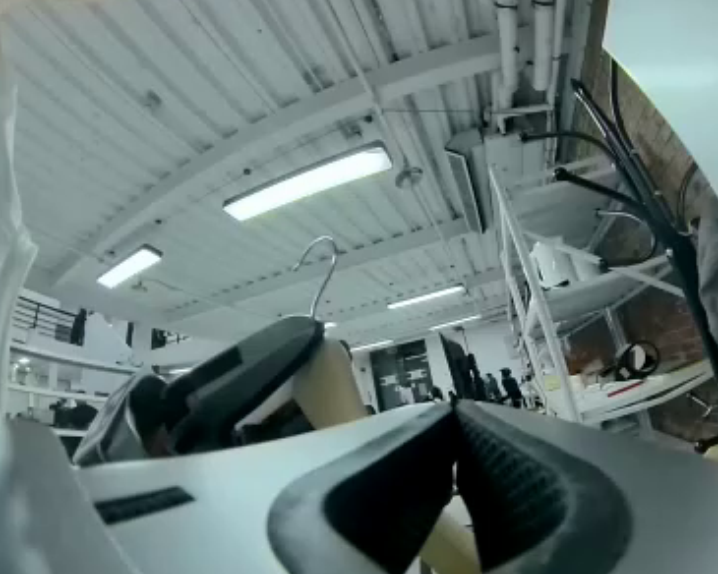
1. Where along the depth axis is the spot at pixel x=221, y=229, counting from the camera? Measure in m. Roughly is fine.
3.01 m
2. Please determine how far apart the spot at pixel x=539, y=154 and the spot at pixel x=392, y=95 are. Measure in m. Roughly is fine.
1.12 m
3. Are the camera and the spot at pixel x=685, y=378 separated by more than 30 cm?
yes
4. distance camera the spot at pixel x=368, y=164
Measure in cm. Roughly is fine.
175 cm
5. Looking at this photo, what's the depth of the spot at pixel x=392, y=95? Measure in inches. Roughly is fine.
59 in
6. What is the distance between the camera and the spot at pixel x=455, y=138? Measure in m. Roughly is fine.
1.88 m
